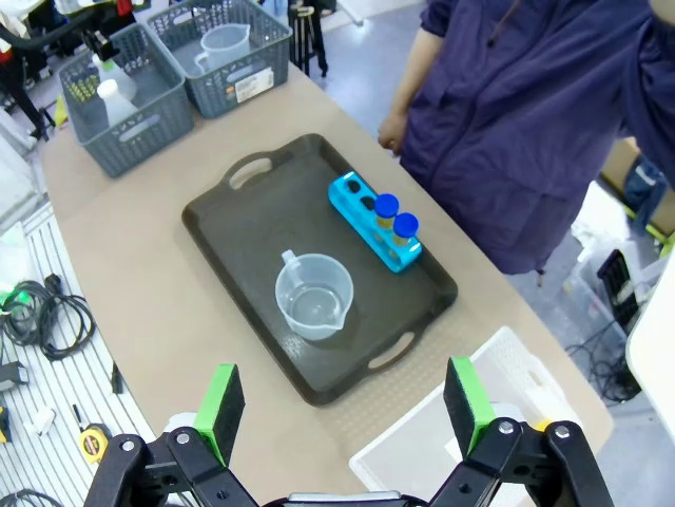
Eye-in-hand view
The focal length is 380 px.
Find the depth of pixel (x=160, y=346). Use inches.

About 21.3 inches.

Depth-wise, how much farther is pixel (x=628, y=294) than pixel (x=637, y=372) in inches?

Estimated 31.8 inches.

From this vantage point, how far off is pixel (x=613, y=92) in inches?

I'd estimate 14.9 inches.

